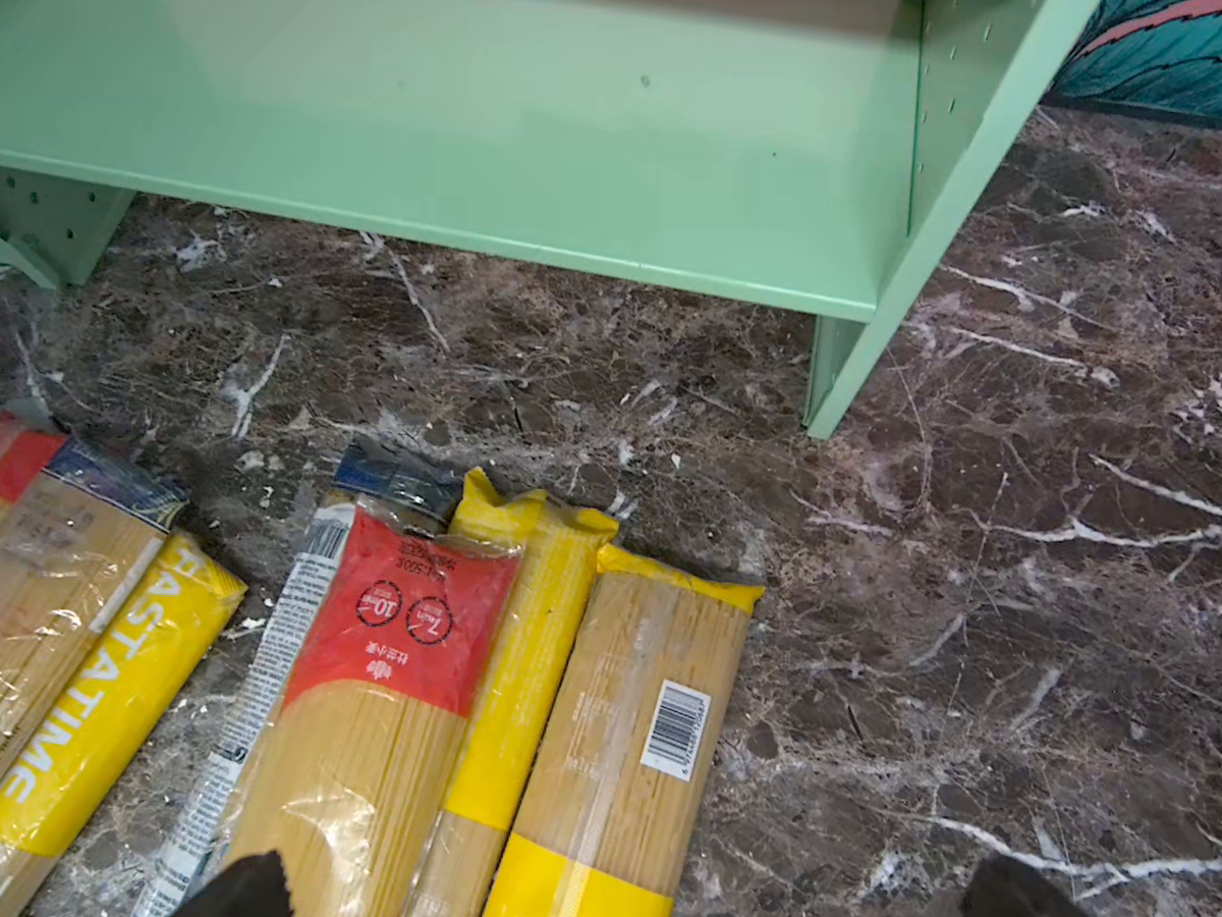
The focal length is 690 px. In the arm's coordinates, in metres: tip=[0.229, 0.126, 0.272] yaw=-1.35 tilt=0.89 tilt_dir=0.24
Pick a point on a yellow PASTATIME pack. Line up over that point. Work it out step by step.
Yellow PASTATIME pack: pixel (97, 724)
Going straight down, the gripper lands at: (631, 849)
Offset right in the picture ≈ -0.257 m
Offset up in the picture ≈ 0.054 m
Picture right, in the arm's axes = (cos(yaw), sin(yaw)) = (cos(-1.35), sin(-1.35)) = (0.219, -0.976)
Picture up, in the arm's axes = (-sin(yaw), cos(yaw)) = (0.976, 0.219)
Move = offset right × picture right + offset up × picture up = -0.257 × (0.219, -0.976) + 0.054 × (0.976, 0.219) = (-0.004, 0.263) m
New position = tip + move = (0.229, 0.126) + (-0.004, 0.263) = (0.225, 0.389) m
Distance to move = √((-0.004)² + 0.263²) = 0.263 m
Lined up already (within 0.02 m)? 0.263 ≥ 0.02, so no
